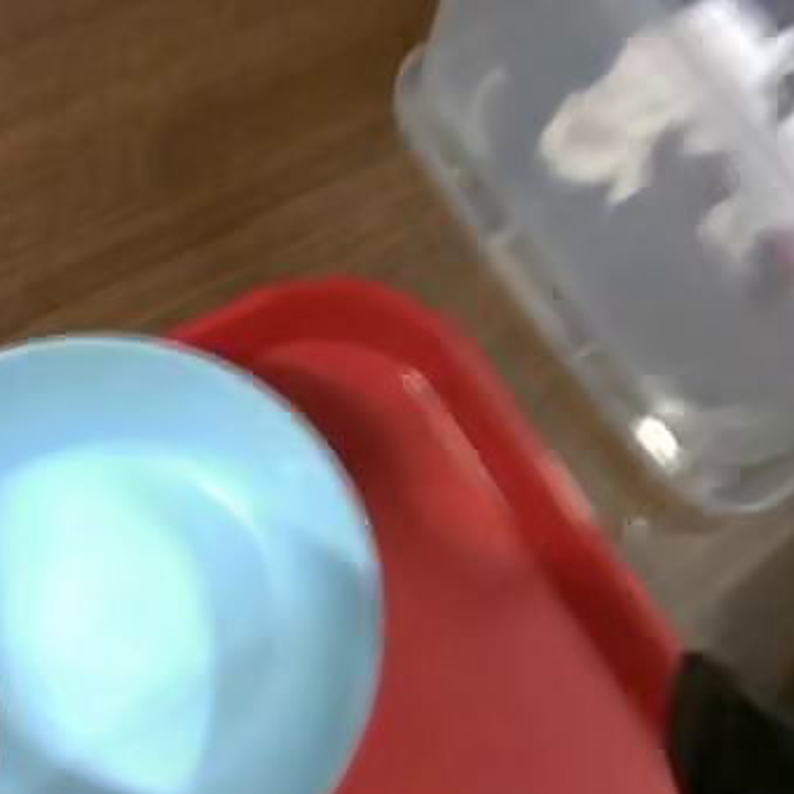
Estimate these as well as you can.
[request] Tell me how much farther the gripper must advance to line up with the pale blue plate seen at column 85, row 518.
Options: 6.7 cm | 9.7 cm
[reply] 9.7 cm
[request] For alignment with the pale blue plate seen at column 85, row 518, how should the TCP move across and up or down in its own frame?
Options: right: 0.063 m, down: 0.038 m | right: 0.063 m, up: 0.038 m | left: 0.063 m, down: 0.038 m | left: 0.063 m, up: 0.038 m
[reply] left: 0.063 m, down: 0.038 m
